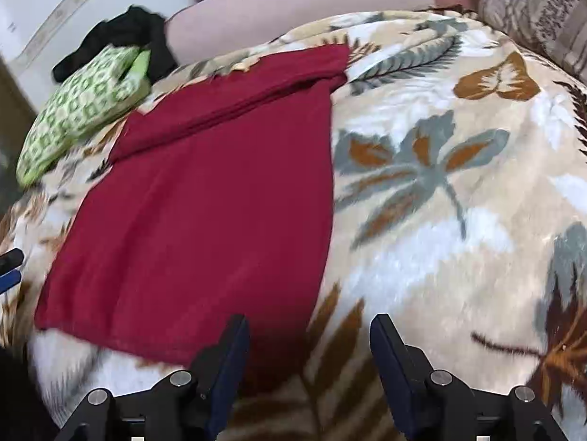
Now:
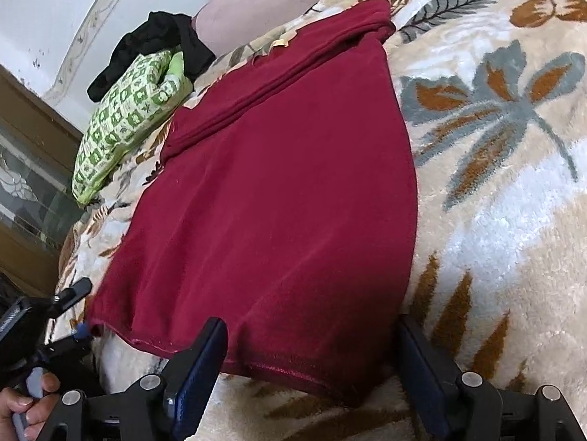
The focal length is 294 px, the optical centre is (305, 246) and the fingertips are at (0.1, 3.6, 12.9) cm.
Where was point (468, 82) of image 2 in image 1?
[396, 144]
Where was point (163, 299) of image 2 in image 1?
[104, 299]
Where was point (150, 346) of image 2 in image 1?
[93, 341]
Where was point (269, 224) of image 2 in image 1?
[206, 243]
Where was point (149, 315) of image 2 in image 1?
[90, 314]
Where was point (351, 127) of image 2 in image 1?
[287, 168]
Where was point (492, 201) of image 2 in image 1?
[391, 247]
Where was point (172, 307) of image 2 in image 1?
[113, 308]
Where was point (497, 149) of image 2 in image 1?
[405, 206]
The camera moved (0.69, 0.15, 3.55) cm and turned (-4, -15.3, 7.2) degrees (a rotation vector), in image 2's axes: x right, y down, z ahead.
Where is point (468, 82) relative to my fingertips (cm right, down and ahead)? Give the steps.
Same point in image 1: (396, 144)
Lens distortion: too large to triangulate
Depth by eye ≈ 16.1 cm
Right of the camera ≈ 11.6 cm
Down from the camera ≈ -11.6 cm
From the fingertips = (right, down, depth) - fingertips = (11.6, -11.6, 16.1) - (0.1, 3.6, 12.9) = (11.5, -15.2, 3.2) cm
Between the fingers? no
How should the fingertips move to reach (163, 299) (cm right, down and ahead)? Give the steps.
Same point in image 1: (104, 299)
Lens distortion: too large to triangulate
Depth by eye ≈ 20.9 cm
Right of the camera ≈ -11.2 cm
Down from the camera ≈ 4.1 cm
From the fingertips = (right, down, depth) - fingertips = (-11.2, 4.1, 20.9) - (0.1, 3.6, 12.9) = (-11.3, 0.5, 8.0) cm
Between the fingers? no
